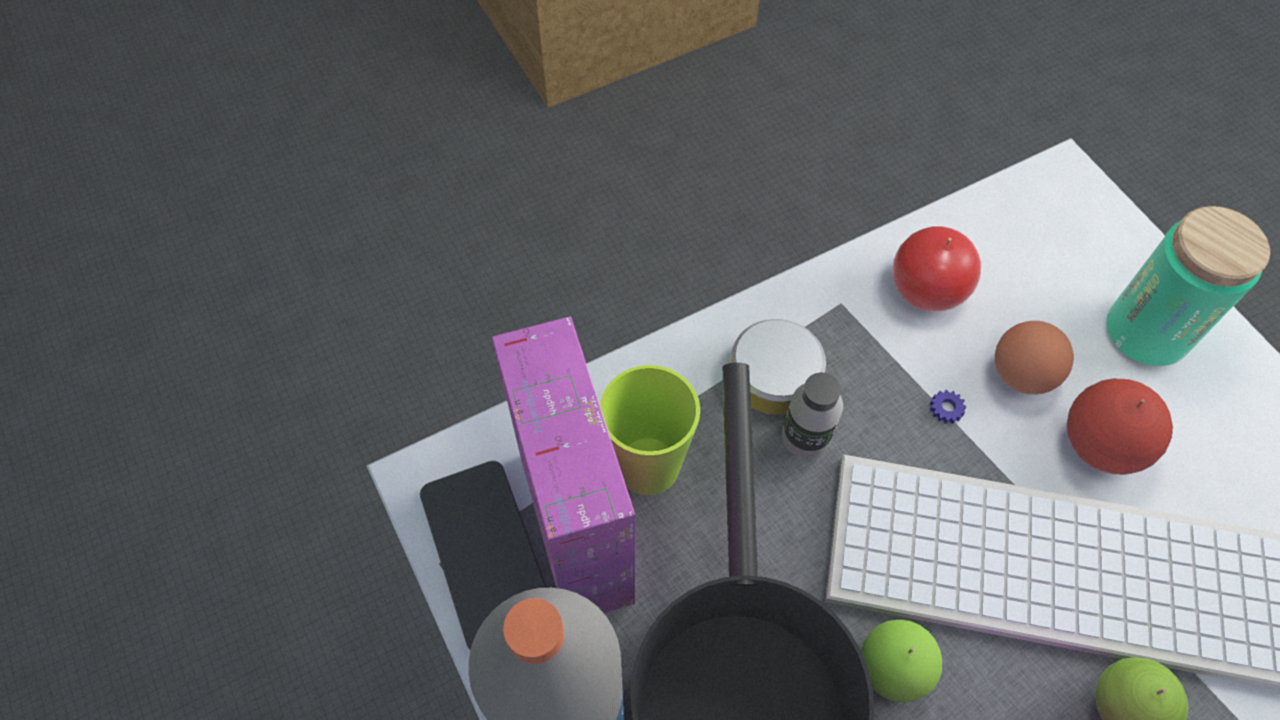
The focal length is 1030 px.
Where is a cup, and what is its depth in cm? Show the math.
Location: (650, 424)
Opposite edges: (637, 366), (674, 481)
Size in the image = √((674 - 637)² + (481 - 366)²) = 121 px
Actual size ≈ 10.4 cm
Distance from the camera = focal length × actual size / size in the image = 1030 × 10.4 / 121 = 88.5 cm
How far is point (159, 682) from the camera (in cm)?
162.5
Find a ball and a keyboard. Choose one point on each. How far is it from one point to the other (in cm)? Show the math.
Ball: pixel (1034, 357), depth ≈ 89.0 cm
Keyboard: pixel (1057, 570), depth ≈ 84.1 cm
Difference in the image plane ≈ 17.5 cm
Depth difference = 89.0 - 84.1 = 4.9 cm
Total distance = √(difference in the image plane² + depth difference²) = √(17.5² + 4.9²) = 18.2 cm
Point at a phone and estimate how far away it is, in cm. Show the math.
Location: (480, 542)
Opposite edges: (442, 568), (528, 538)
Size in the image = √((528 - 442)² + (568 - 538)²) = 91 px
Actual size ≈ 7.5 cm
Distance from the camera = focal length × actual size / size in the image = 1030 × 7.5 / 91 = 84.9 cm
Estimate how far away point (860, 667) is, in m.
0.732
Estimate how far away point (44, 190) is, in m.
2.100
